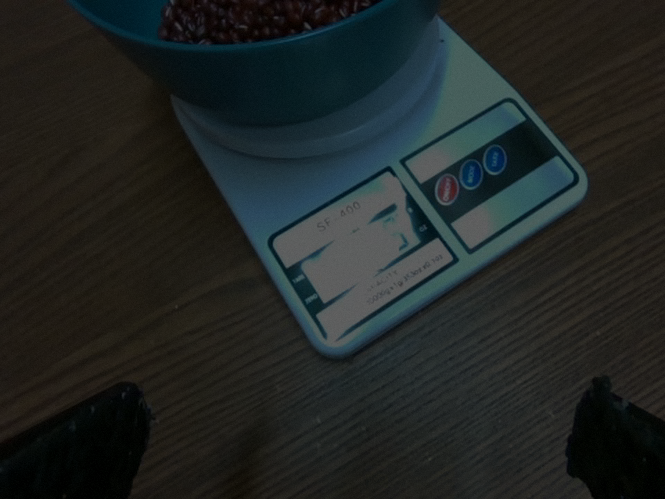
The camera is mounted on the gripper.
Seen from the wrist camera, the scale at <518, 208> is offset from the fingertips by 7 cm right.
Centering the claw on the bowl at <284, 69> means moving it 3 cm left and 6 cm up.
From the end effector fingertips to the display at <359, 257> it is 11 cm.
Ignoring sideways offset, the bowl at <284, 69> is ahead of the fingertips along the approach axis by 9 cm.
